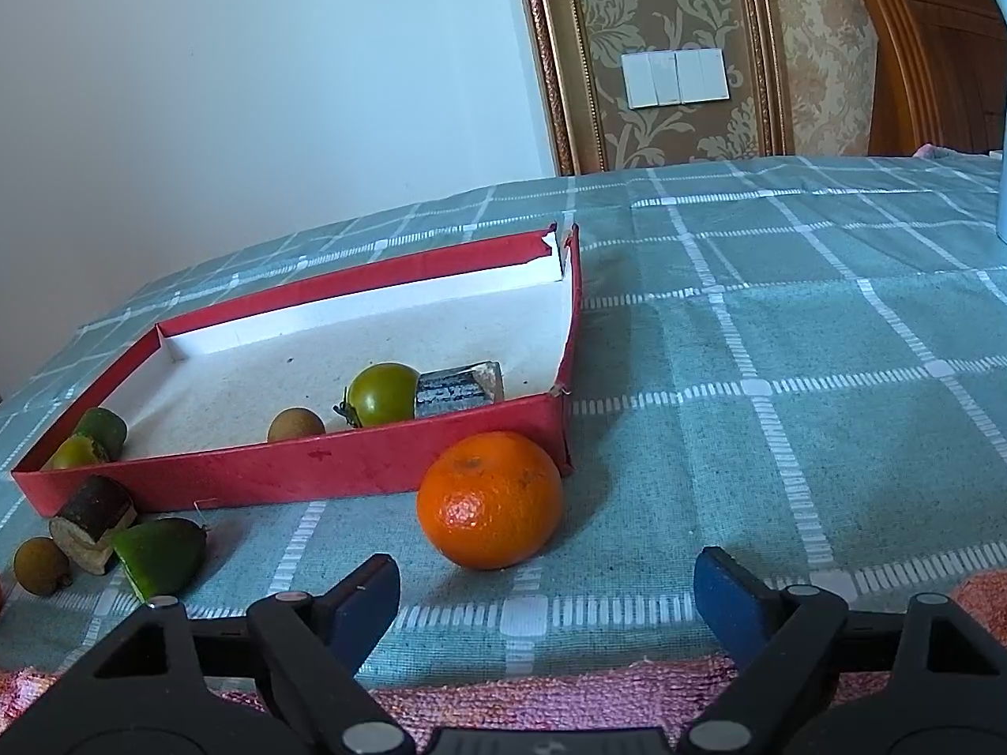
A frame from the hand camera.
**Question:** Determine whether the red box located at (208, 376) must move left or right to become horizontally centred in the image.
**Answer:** Right.

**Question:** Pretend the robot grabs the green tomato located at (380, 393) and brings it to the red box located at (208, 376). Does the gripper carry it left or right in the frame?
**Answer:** Left.

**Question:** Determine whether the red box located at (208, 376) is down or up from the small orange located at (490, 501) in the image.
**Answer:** Up.

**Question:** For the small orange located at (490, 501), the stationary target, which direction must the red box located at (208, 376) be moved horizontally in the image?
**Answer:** Right.

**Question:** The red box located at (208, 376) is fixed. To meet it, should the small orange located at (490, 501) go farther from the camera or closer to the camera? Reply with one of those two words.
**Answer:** Farther.

